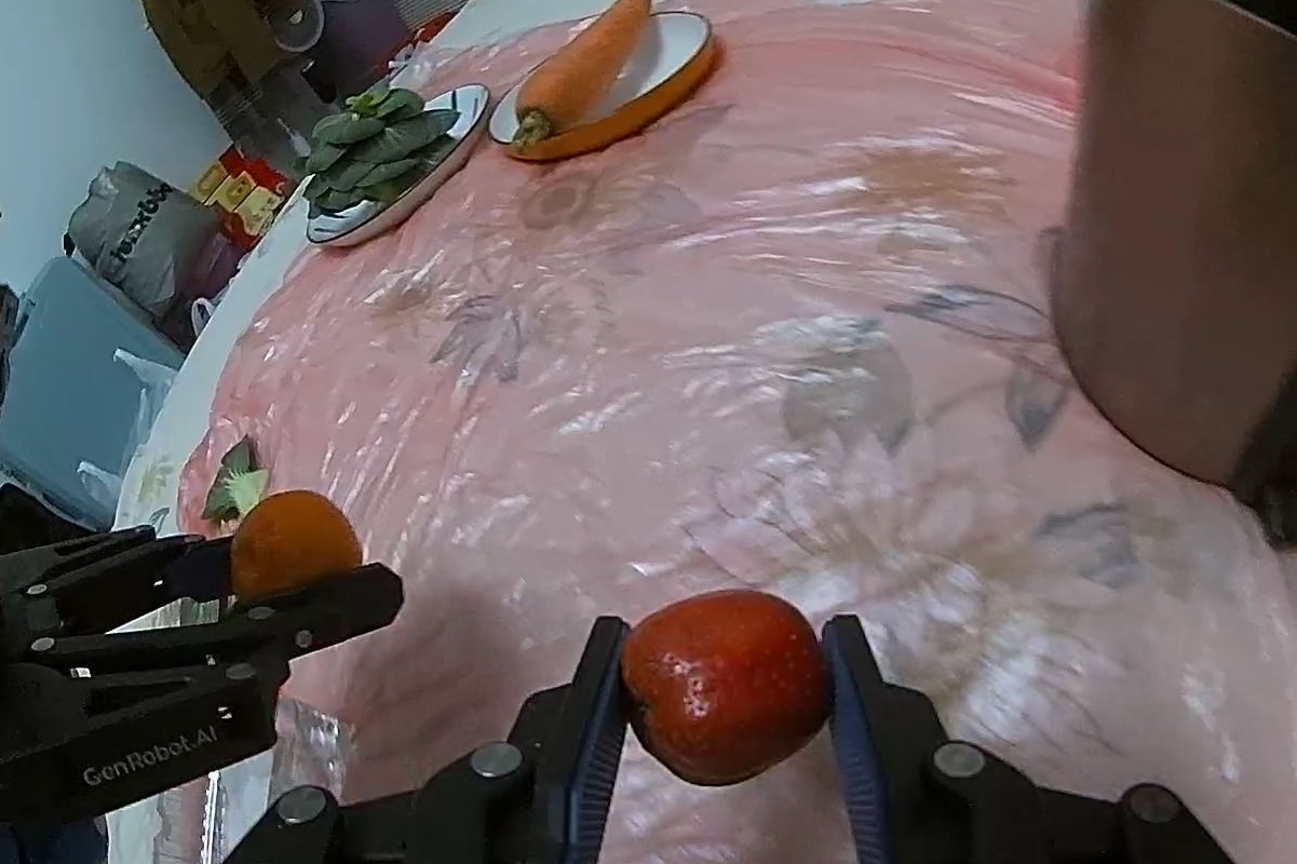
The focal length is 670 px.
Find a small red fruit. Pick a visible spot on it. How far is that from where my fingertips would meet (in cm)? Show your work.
Where the fingertips would meet: at (730, 644), depth ≈ 12.9 cm
Small red fruit: at (723, 674), depth ≈ 9.8 cm
Ahead = object depth − fingertip depth = 9.8 − 12.9 = -3.1 cm
Right of the fingertips ≈ -0.1 cm
Down from the fingertips ≈ -0.4 cm
Distance = √(ahead² + right² + down²) = √((-3.1)² + (-0.1)² + (-0.4)²) = 3.1 cm
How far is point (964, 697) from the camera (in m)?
0.165
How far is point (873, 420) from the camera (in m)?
0.217
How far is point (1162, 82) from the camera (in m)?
0.108
